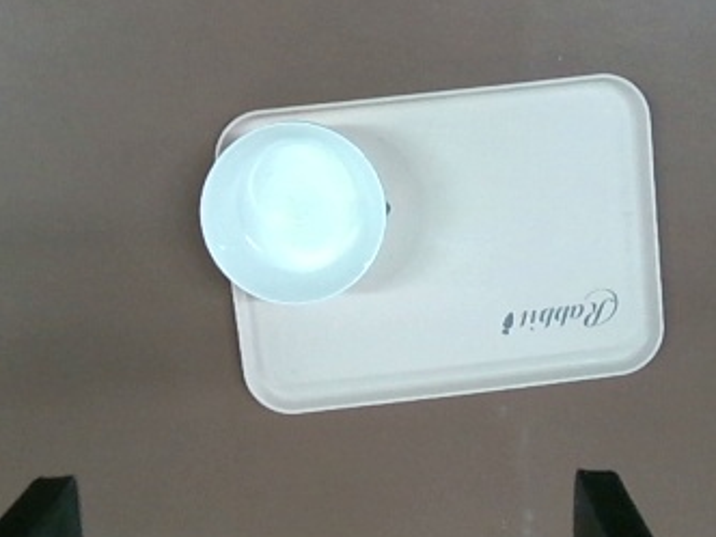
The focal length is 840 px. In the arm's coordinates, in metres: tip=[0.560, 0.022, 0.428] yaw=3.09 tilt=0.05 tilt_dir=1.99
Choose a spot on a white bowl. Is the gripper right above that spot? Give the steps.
White bowl: pixel (294, 201)
Spot straight below the gripper: (355, 185)
Offset right in the image: about -0.042 m
Offset up in the image: about -0.011 m
Image right, in the arm's axes = (cos(yaw), sin(yaw)) = (cos(3.09), sin(3.09)) = (-0.999, 0.052)
Image up, in the arm's axes = (-sin(yaw), cos(yaw)) = (-0.052, -0.999)
Move = offset right * image right + offset up * image up = -0.042 * (-0.999, 0.052) + (-0.011) * (-0.052, -0.999) = (0.043, 0.009) m
Goal = tip + move = (0.560, 0.022) + (0.043, 0.009) = (0.603, 0.031) m
Distance to move = sqrt(0.043^2 + 0.009^2) = 0.044 m
Lined up (within 0.02 m)? 0.044 >= 0.02, so no
